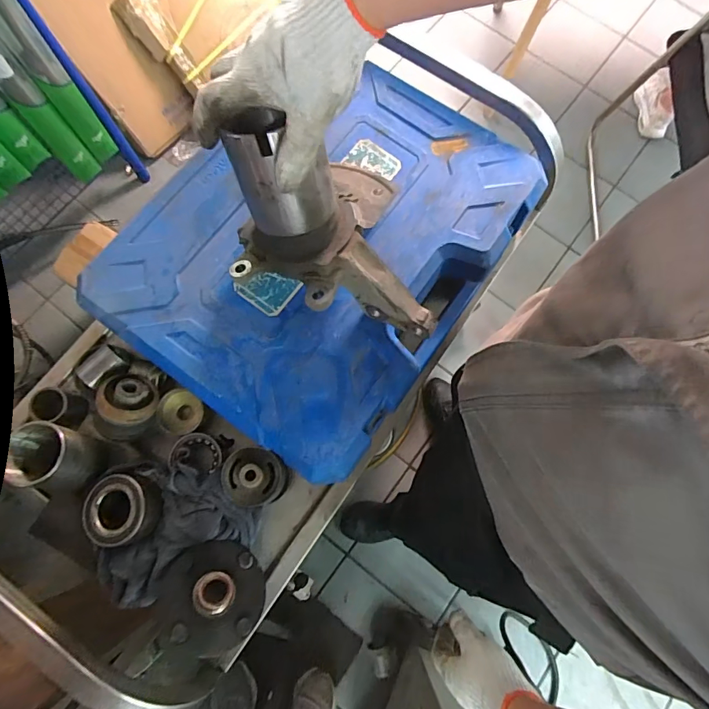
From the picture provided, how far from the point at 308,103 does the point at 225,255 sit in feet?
0.879

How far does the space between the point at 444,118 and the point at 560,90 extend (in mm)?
1441

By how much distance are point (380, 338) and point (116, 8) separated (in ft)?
5.142

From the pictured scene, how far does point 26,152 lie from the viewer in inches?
47.00

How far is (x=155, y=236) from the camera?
567mm

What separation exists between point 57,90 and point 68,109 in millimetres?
57

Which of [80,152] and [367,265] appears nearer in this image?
[367,265]

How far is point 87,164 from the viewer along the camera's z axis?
1.364m

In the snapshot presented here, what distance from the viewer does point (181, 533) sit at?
53.7cm

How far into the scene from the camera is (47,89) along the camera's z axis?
3.778ft

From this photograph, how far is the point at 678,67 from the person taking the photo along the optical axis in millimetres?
1232

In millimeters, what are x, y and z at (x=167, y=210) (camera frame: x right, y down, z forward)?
(-242, -186, 577)

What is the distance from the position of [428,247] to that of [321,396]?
230 millimetres

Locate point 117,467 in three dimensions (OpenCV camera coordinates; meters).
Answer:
(-0.307, 0.146, 0.577)

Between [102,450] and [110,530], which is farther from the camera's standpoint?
[102,450]

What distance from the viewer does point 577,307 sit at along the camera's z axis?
26.0 cm

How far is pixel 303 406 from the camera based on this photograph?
49.9 cm

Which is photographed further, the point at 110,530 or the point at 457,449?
the point at 457,449

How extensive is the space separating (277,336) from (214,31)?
1.476 m

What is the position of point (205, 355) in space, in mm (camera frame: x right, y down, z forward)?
(-173, 2, 517)

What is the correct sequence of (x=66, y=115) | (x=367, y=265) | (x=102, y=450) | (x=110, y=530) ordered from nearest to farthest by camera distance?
(x=367, y=265), (x=110, y=530), (x=102, y=450), (x=66, y=115)

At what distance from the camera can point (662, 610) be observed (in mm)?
219

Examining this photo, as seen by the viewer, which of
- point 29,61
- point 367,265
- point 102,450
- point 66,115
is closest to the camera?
point 367,265
